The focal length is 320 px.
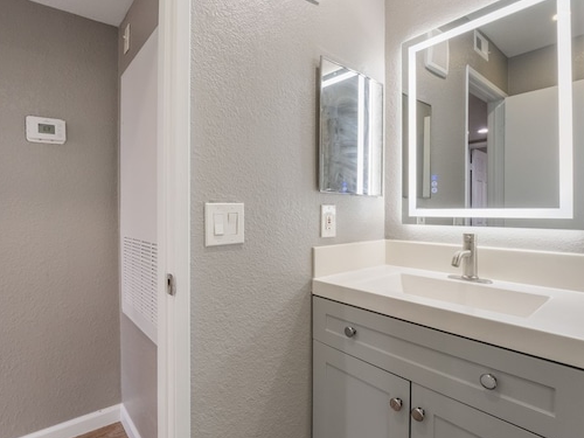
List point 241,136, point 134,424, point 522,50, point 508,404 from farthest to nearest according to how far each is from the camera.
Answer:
1. point 134,424
2. point 522,50
3. point 241,136
4. point 508,404

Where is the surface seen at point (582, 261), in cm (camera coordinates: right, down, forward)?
(92, 13, 105)

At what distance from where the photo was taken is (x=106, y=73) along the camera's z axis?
181 centimetres

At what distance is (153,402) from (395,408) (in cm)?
108

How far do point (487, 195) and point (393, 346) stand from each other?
2.40 feet

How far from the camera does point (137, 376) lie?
1654 millimetres

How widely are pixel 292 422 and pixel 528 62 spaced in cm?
155

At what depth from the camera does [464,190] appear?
1337mm

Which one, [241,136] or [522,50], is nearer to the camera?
[241,136]

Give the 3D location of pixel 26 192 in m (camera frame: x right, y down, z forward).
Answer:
(-1.37, -0.14, 1.59)

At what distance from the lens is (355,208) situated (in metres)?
1.40

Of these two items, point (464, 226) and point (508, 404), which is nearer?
point (508, 404)

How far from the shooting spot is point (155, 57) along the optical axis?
4.27 ft

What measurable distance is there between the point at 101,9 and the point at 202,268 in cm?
168

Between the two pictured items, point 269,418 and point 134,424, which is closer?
point 269,418

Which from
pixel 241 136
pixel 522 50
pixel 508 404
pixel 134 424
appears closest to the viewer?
pixel 508 404

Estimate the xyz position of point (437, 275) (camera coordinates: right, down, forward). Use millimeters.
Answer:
(590, 226, 1325)

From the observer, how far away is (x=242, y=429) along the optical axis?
1.03 m

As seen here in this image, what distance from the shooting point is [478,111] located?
128cm

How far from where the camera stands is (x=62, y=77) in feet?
5.48

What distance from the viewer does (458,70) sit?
4.41ft

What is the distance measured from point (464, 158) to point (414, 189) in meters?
0.24

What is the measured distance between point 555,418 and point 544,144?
34.4 inches
